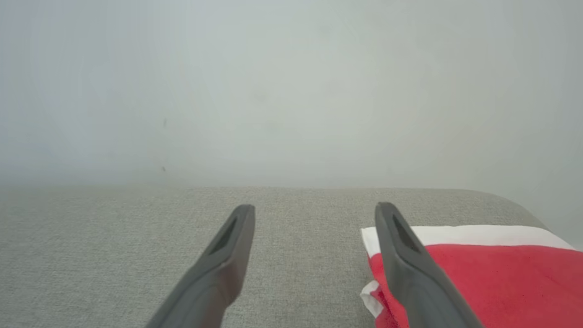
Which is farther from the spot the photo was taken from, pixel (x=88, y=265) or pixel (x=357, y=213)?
pixel (x=357, y=213)
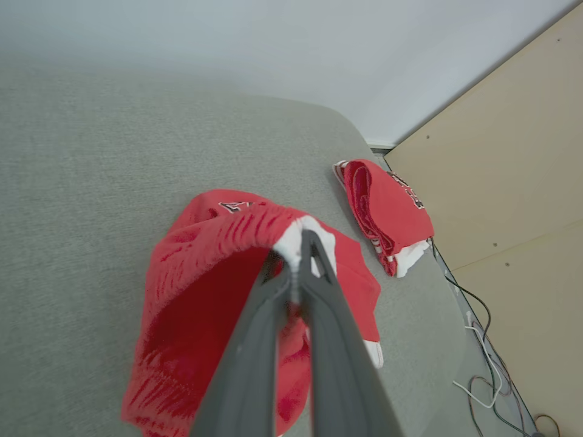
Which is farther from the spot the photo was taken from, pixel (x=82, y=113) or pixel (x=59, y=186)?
pixel (x=82, y=113)
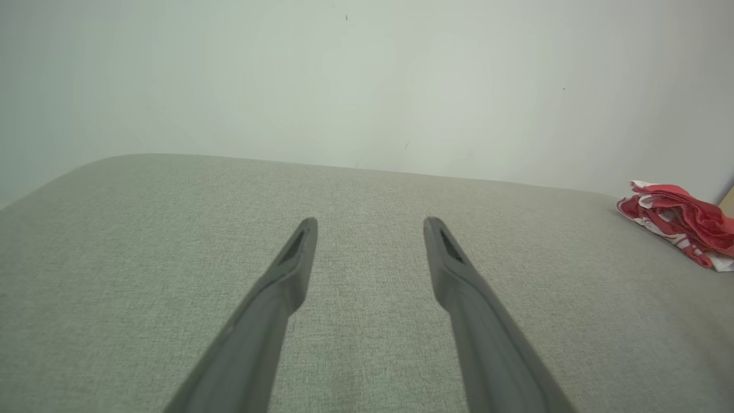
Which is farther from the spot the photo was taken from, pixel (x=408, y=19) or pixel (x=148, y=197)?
pixel (x=408, y=19)
